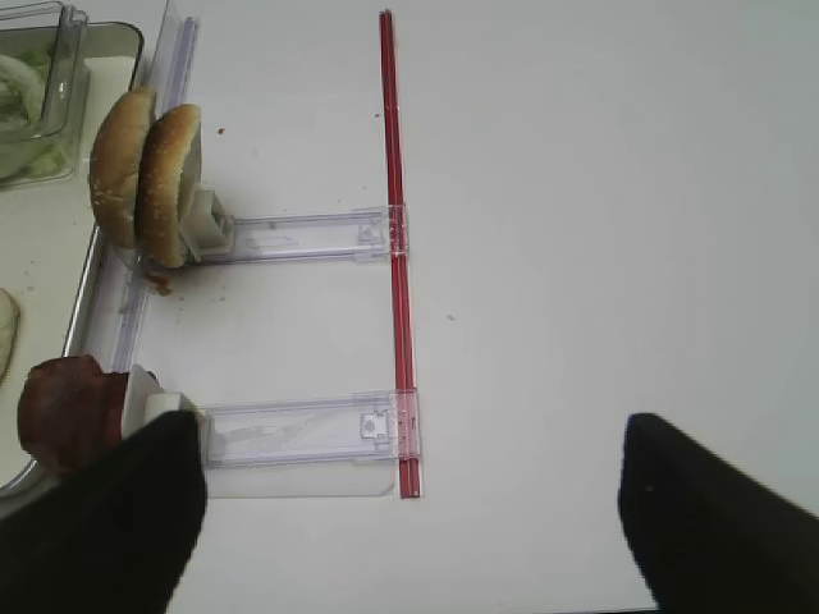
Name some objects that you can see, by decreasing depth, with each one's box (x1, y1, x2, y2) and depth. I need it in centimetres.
1. clear plastic container: [0, 3, 88, 185], 45.2 cm
2. green lettuce: [0, 45, 65, 179], 43.6 cm
3. red strip: [380, 10, 421, 499], 35.6 cm
4. clear plastic rail: [201, 391, 417, 468], 34.0 cm

